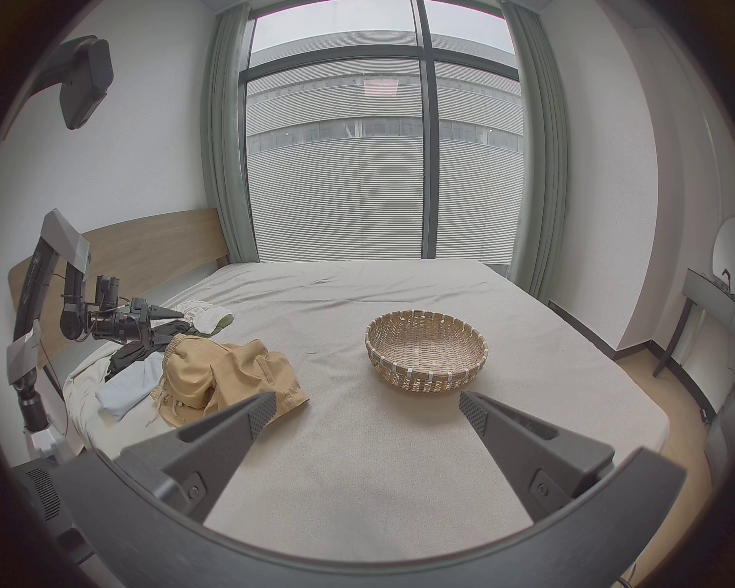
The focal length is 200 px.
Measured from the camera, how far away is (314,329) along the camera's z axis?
0.61m

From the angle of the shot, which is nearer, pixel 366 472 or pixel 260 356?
pixel 366 472

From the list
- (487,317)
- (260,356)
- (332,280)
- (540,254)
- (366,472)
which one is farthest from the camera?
(540,254)

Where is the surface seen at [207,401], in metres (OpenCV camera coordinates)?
(-0.309, 0.206, 0.291)

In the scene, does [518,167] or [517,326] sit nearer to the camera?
[517,326]

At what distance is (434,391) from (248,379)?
1.099 ft

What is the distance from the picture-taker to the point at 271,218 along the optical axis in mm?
1414

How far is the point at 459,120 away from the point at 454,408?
160.5 centimetres

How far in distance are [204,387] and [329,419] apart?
0.805 ft

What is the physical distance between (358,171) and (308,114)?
1.944ft

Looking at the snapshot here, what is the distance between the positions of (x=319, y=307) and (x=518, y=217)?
4.874 ft

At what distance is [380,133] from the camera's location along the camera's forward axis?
3.799ft

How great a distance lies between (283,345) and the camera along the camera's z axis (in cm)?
53.9

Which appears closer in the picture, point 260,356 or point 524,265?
point 260,356

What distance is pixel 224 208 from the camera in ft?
4.06

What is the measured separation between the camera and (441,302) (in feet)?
2.46

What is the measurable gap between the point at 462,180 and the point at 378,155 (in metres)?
0.61

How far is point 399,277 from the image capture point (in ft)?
3.33

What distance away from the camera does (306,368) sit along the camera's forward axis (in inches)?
18.17

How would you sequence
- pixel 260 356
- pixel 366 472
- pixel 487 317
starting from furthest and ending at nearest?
pixel 487 317
pixel 260 356
pixel 366 472

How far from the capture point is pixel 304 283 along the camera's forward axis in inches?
38.69

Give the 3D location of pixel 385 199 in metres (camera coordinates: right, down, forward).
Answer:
(0.129, -0.687, 1.348)

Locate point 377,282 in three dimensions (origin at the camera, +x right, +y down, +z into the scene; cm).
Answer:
(4.8, -6.1, 95.7)
